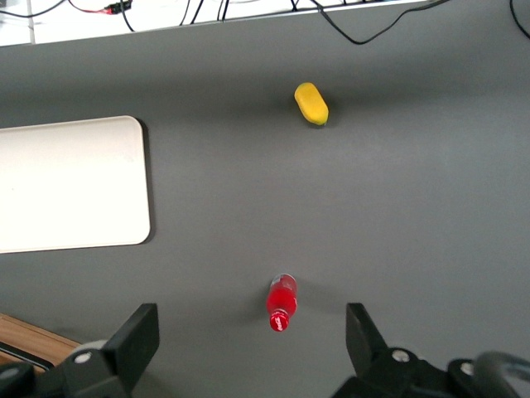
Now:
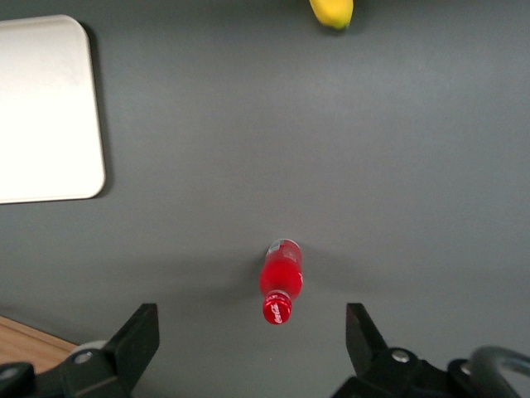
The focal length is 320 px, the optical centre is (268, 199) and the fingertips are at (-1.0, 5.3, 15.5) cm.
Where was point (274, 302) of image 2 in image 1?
[277, 316]
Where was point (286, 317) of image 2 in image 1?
[285, 326]
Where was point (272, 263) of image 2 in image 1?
[274, 290]
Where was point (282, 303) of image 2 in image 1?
[283, 317]
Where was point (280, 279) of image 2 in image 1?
[281, 301]
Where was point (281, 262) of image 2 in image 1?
[282, 290]
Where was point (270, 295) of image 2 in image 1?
[274, 312]
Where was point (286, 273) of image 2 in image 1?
[285, 297]
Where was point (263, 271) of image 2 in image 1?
[269, 296]
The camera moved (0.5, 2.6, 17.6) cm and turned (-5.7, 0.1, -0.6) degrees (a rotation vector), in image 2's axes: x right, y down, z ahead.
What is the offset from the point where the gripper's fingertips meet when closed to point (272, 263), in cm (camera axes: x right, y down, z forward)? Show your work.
In image 1: (274, 290)
Lens distortion: small
With the camera's turn undone = (274, 290) rotated by (5.7, -0.1, 0.6) degrees = (273, 256)
Shift in y = 256 - 263 = -7 px, too small to triangulate
Depth by eye ~ 39.6 cm
Right of the camera = (x - centre x) * depth / focal length = (272 - 268) * 39.6 / 320 = 0.5 cm
Down from the camera = (y - centre y) * depth / focal length = (263 - 199) * 39.6 / 320 = 7.9 cm
Offset = (right, down, depth) - fingertips = (0.5, 7.9, 39.6) - (-1.0, 5.3, 15.5) = (1.5, 2.6, 24.1) cm
If I closed now, would that point be between the fingertips? no
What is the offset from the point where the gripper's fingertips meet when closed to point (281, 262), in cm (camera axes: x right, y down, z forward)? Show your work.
In image 1: (282, 290)
Lens distortion: small
With the camera's turn undone = (282, 290) rotated by (5.7, -0.1, 0.6) degrees = (280, 257)
Shift in y = 257 - 262 = -5 px, too small to triangulate
Depth by eye ~ 39.2 cm
Right of the camera = (x - centre x) * depth / focal length = (281 - 268) * 39.2 / 320 = 1.6 cm
Down from the camera = (y - centre y) * depth / focal length = (262 - 199) * 39.2 / 320 = 7.7 cm
Offset = (right, down, depth) - fingertips = (1.6, 7.7, 39.2) - (-1.0, 5.3, 15.5) = (2.6, 2.4, 23.7) cm
If I closed now, would that point be between the fingertips? no
